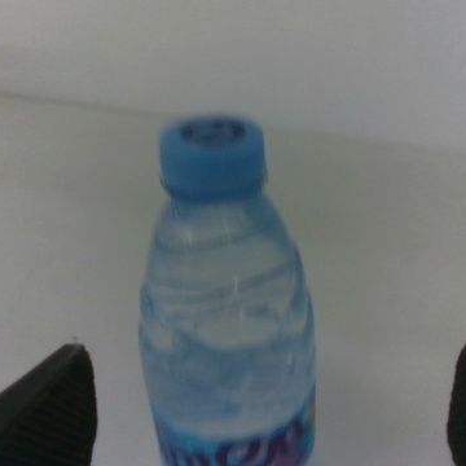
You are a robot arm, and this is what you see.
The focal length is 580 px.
jaw tips to the bottle forward along the approach axis = 6.1 cm
fingertip-to-bottle lateral offset = left 1.1 cm
